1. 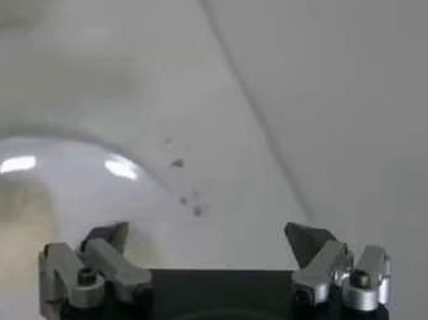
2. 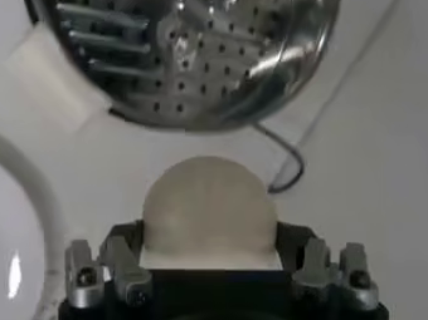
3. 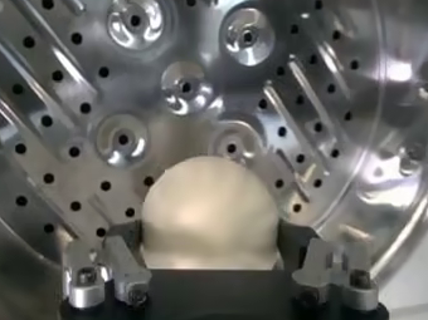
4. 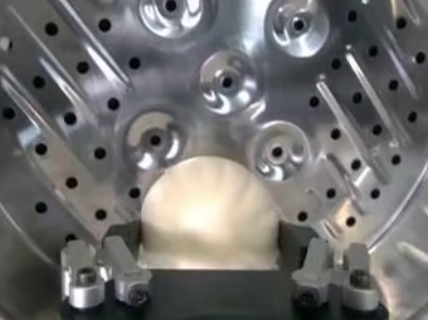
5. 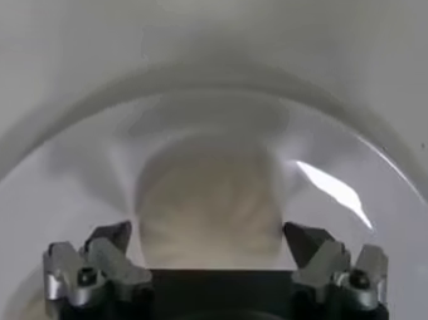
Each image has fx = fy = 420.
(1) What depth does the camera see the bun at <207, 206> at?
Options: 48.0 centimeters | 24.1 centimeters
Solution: 24.1 centimeters
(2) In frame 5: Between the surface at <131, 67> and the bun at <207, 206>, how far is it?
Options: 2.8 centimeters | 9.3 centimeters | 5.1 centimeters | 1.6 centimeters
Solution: 9.3 centimeters
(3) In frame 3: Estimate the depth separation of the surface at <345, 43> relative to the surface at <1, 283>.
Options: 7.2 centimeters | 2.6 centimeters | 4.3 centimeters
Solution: 7.2 centimeters
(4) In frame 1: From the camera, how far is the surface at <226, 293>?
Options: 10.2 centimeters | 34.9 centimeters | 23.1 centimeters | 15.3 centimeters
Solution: 15.3 centimeters
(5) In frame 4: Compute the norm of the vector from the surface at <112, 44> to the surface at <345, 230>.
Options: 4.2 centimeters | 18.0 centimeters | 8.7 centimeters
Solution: 18.0 centimeters
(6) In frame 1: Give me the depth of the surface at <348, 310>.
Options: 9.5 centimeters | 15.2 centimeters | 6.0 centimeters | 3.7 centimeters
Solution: 15.2 centimeters
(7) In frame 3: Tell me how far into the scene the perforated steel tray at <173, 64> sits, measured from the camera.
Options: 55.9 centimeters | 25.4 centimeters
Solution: 25.4 centimeters
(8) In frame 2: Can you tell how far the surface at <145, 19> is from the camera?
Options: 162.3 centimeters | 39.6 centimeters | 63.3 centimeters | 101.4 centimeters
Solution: 39.6 centimeters
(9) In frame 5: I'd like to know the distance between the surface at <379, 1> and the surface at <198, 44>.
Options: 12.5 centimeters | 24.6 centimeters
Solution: 12.5 centimeters
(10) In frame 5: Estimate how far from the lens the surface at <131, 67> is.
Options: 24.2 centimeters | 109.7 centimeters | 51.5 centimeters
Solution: 24.2 centimeters
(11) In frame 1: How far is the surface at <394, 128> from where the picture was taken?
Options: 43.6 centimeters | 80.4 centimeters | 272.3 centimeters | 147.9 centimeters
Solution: 43.6 centimeters
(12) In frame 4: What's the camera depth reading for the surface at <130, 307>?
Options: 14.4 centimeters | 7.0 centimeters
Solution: 14.4 centimeters
